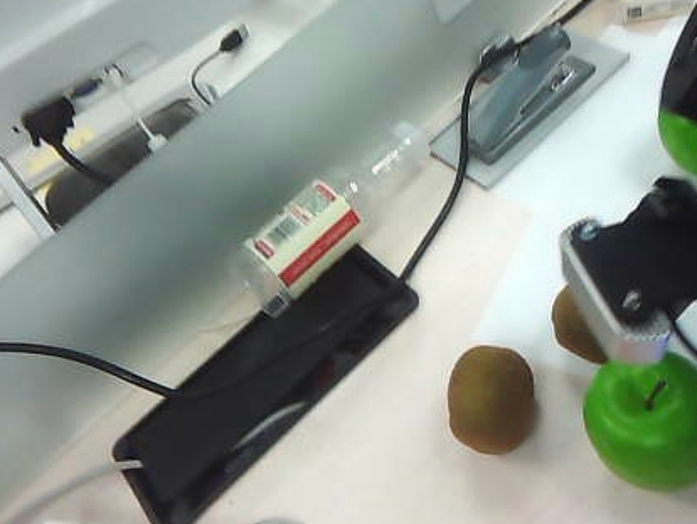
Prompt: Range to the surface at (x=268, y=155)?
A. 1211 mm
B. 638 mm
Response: B. 638 mm

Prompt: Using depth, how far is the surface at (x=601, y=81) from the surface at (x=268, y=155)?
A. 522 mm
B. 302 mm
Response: B. 302 mm

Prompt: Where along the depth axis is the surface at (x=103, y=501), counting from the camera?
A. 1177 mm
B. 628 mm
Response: B. 628 mm

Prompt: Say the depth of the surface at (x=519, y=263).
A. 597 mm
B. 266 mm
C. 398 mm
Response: A. 597 mm

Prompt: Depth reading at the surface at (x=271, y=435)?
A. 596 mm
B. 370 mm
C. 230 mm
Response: A. 596 mm

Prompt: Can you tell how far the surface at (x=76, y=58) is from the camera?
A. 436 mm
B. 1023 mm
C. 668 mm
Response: C. 668 mm

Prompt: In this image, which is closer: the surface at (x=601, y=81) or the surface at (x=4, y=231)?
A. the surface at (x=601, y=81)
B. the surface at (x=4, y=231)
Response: A. the surface at (x=601, y=81)

